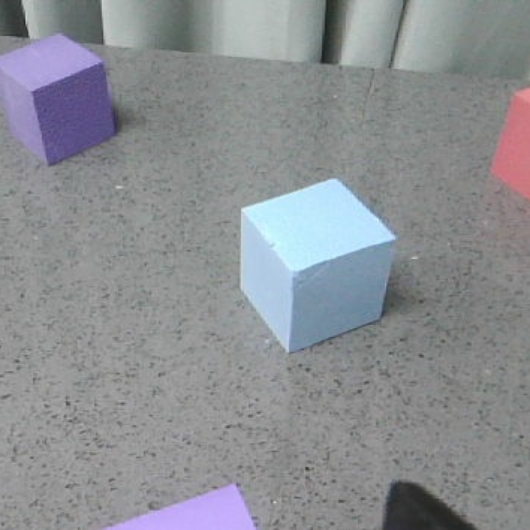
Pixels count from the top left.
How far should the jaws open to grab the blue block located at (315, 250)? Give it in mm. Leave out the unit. 93
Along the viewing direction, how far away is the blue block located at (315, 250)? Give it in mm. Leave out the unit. 373
